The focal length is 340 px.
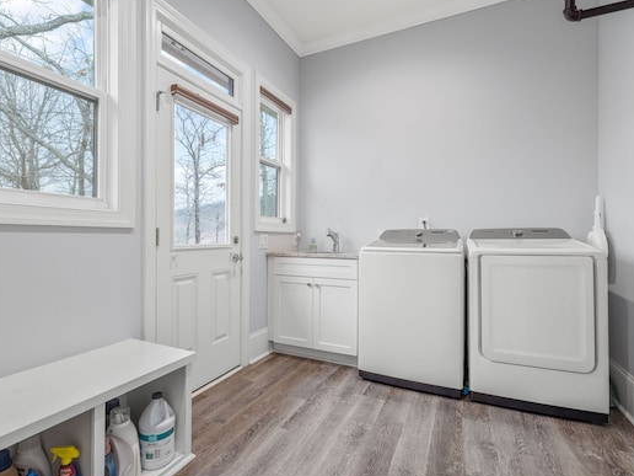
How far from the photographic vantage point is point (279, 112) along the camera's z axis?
3189mm

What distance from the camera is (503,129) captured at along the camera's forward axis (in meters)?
2.67

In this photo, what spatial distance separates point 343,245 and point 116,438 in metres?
2.27

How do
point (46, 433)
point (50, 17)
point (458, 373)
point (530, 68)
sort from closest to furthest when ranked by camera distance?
point (46, 433) < point (50, 17) < point (458, 373) < point (530, 68)

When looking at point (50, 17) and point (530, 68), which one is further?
point (530, 68)

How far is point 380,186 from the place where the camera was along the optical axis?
3.03 meters

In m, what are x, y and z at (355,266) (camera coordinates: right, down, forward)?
(0.28, 0.21, 2.57)

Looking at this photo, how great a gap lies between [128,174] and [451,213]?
234 centimetres

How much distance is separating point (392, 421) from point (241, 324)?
1223 millimetres

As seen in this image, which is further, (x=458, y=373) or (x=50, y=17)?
(x=458, y=373)

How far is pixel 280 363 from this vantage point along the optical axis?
2647 millimetres

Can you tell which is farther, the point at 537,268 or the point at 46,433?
the point at 537,268

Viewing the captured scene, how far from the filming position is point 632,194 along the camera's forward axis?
193cm

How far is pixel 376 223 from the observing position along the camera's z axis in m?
3.03

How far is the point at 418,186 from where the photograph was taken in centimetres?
290

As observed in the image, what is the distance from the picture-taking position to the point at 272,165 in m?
3.05

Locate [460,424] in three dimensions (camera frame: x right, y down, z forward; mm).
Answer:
(747, 982, 1843)

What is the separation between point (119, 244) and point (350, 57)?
8.61 feet

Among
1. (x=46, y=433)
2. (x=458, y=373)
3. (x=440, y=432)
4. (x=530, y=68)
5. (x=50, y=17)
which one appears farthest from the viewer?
(x=530, y=68)

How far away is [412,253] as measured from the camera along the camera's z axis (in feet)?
7.24

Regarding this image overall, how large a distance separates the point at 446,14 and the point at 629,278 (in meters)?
2.29

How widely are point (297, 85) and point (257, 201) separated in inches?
55.7

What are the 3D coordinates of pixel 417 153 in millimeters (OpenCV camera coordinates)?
(836, -718, 2905)
